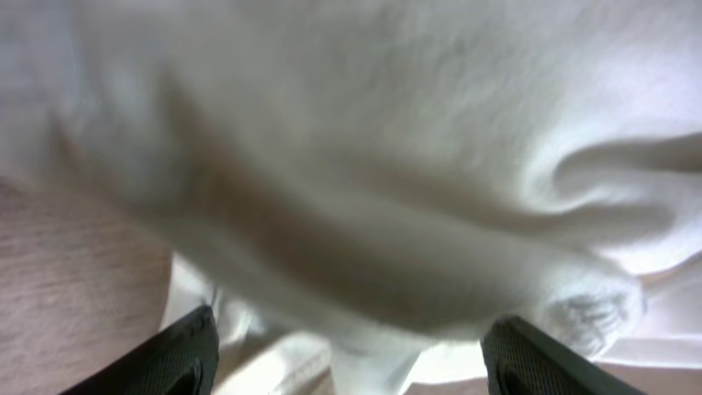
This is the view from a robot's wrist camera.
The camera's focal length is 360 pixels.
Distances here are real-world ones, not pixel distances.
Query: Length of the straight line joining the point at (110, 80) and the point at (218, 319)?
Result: 6.5 centimeters
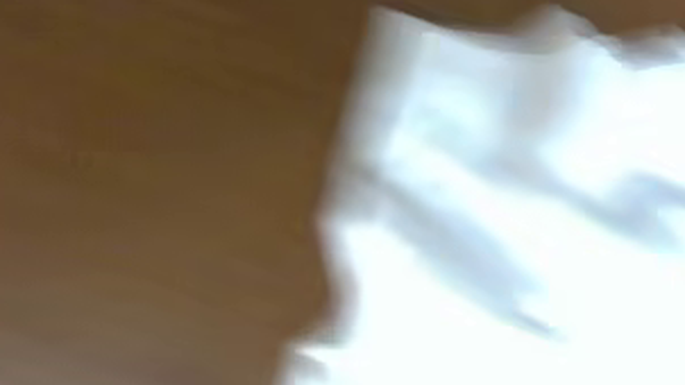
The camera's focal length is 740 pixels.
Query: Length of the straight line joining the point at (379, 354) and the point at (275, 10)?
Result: 16.0 centimeters
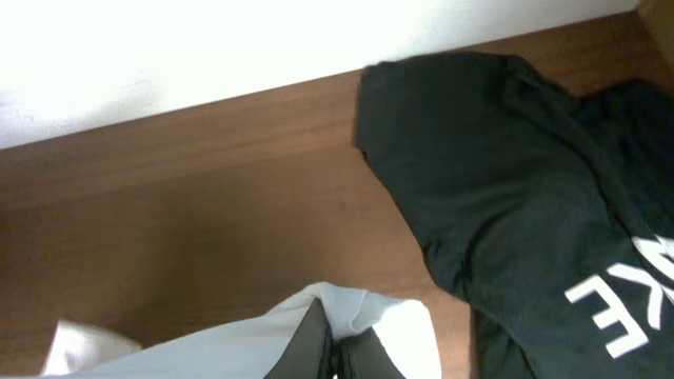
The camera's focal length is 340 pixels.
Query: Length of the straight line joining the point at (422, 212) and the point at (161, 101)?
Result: 53.3 centimeters
